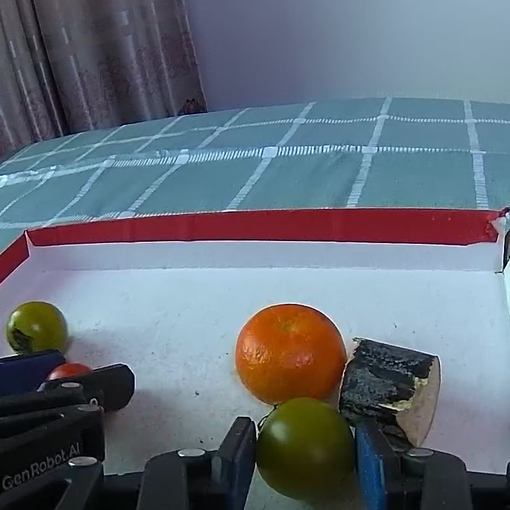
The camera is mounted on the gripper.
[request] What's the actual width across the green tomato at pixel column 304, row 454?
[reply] 0.028m.
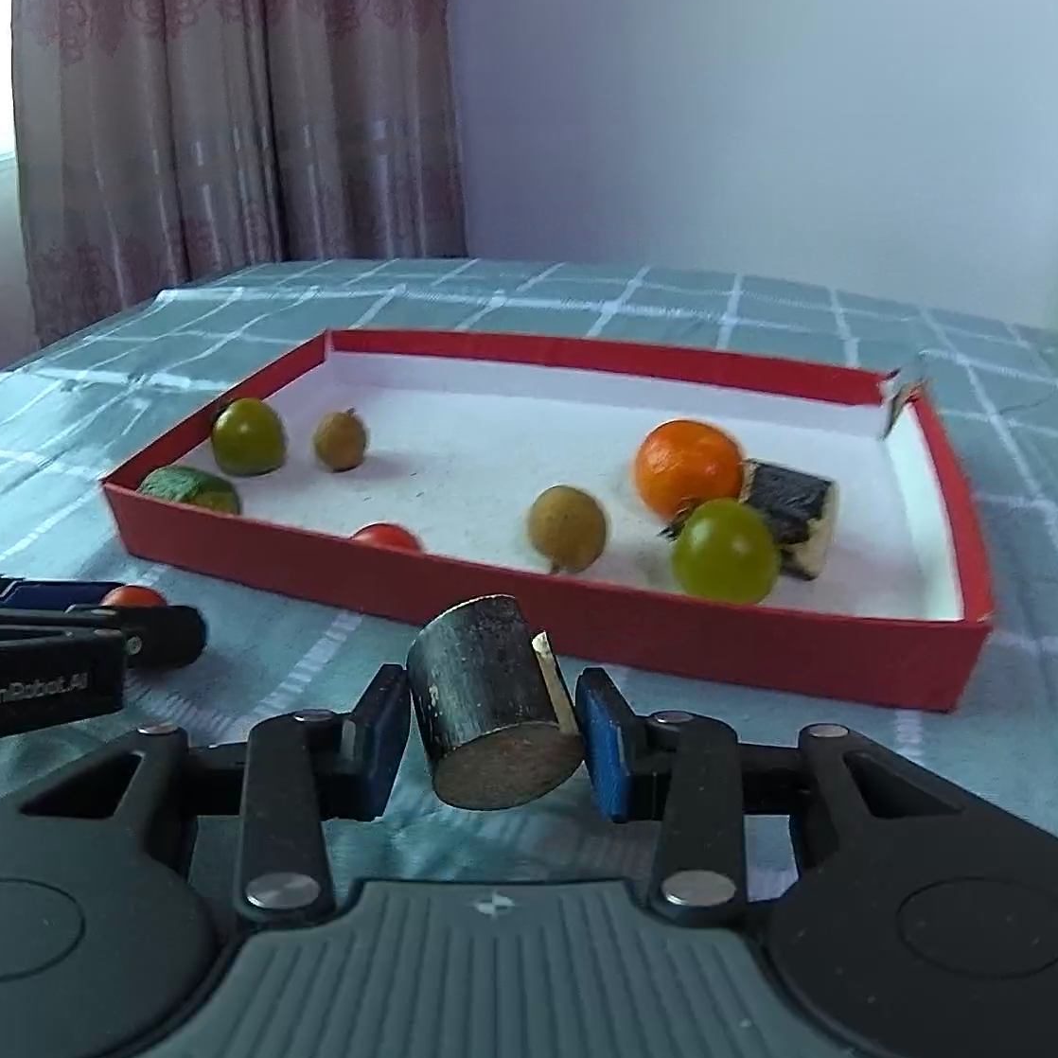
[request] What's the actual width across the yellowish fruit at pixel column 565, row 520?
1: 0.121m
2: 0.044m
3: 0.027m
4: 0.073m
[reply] 3: 0.027m
